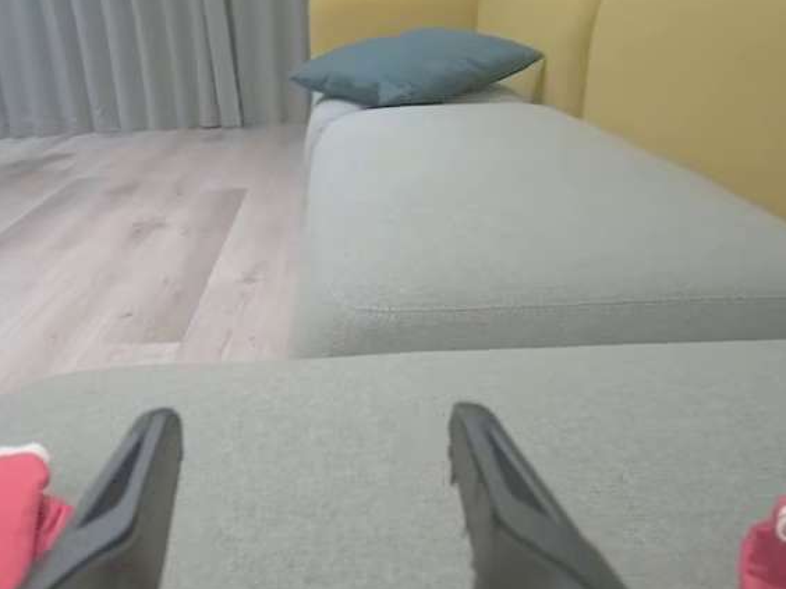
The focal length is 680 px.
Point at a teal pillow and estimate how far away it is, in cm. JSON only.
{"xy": [425, 64], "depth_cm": 161.4}
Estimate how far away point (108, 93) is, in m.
3.627
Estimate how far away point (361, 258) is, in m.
0.714
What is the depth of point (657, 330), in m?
0.614
